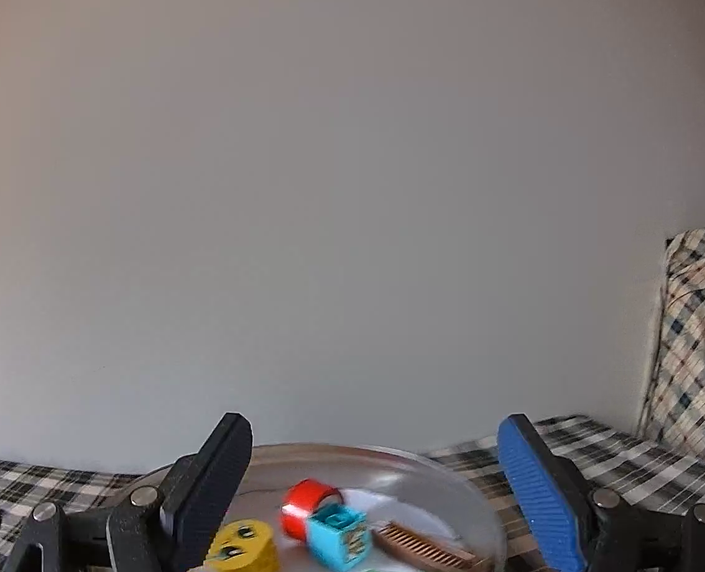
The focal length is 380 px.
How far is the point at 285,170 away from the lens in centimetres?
41.1

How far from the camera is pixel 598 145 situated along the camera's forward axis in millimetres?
496

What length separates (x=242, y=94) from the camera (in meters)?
0.393

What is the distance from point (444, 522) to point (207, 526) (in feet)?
0.830

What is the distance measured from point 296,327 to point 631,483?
405 millimetres

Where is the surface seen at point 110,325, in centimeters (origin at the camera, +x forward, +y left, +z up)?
(37.4, 27.7, -4.0)

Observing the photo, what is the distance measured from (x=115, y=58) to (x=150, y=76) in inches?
2.74

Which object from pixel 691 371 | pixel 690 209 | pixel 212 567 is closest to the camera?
pixel 212 567

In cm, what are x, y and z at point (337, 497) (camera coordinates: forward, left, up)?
(25.7, 1.3, -15.8)

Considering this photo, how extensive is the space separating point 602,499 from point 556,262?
1.590ft

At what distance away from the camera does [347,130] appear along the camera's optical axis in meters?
0.420

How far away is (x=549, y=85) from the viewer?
469 mm

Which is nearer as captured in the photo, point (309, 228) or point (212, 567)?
point (212, 567)

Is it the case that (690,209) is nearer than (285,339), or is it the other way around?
(285,339)

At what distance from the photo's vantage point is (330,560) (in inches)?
8.46

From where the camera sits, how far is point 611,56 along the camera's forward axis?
0.501 metres

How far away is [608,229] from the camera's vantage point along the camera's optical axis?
504 mm

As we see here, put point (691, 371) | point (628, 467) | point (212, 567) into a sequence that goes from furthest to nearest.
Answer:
point (691, 371)
point (628, 467)
point (212, 567)

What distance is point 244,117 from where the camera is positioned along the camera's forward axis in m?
0.397

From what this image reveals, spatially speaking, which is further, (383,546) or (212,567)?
(383,546)

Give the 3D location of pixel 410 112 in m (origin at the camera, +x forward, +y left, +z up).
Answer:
(0.430, -0.067, 0.214)

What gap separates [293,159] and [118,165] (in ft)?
0.697

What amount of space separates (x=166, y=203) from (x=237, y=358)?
19.2 cm
